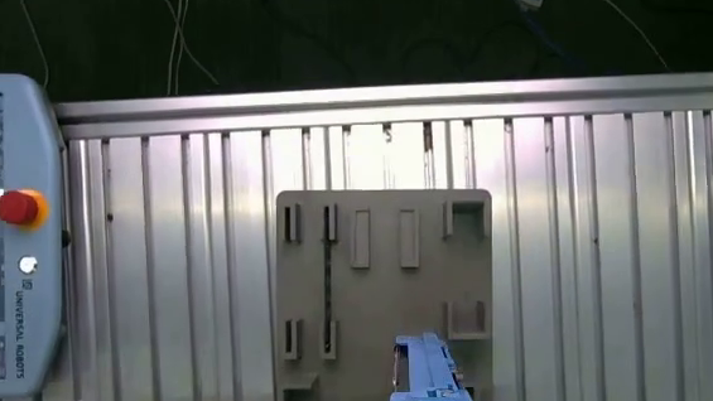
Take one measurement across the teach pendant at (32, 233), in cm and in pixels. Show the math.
Real size ≈ 28.8 cm
Endpoints: (32, 80), (32, 394)
Size in pixels = 394 - 80 = 314 px
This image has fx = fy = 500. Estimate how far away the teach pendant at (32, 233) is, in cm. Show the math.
Depth = focal length · real size / size in pixels = 500 · 28.8 / 314 = 45.9 cm
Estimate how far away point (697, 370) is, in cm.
49.6
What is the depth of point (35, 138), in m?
0.451
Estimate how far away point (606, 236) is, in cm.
49.6
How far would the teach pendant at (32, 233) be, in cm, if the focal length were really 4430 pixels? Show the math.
Depth = focal length · real size / size in pixels = 4430 · 28.8 / 314 = 406.3 cm
